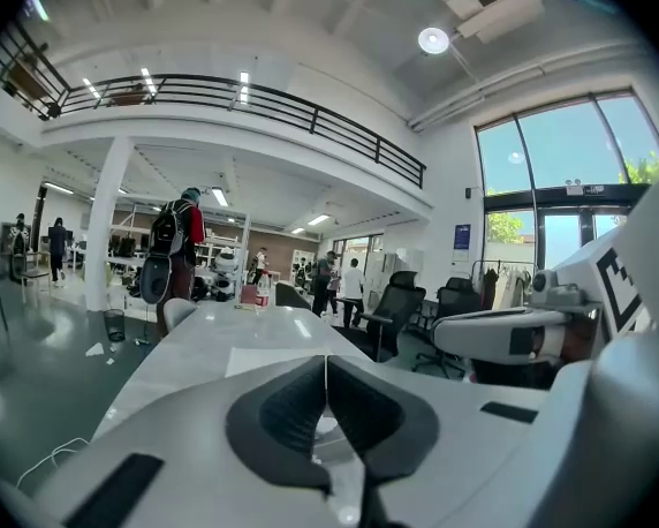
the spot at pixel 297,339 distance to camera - 0.64 m
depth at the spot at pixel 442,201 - 3.06 m
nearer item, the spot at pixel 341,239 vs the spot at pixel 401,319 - the spot at pixel 401,319
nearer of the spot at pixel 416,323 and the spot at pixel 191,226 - the spot at pixel 191,226
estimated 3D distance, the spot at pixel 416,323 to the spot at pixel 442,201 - 2.48 m
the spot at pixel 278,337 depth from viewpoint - 0.63 m
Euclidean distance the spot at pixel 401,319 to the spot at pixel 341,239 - 4.79 m
